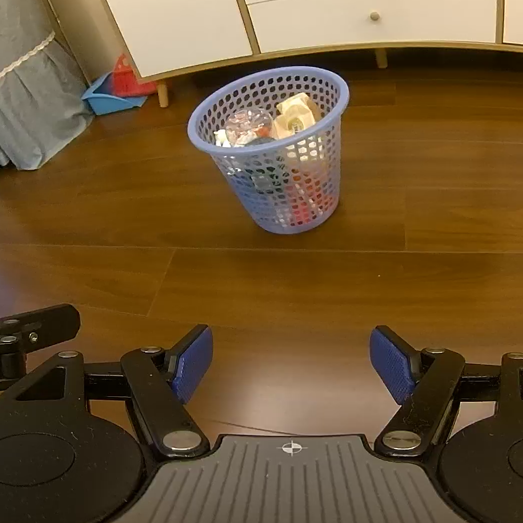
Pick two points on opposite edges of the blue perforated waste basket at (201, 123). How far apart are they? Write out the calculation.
Real size: about 28.0 cm
Edge pixels: (257, 224), (272, 69)
Size in pixels = sqrt((272 - 257)^2 + (224 - 69)^2) = 156 px
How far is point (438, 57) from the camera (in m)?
1.067
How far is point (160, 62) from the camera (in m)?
0.922
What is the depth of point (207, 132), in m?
0.594
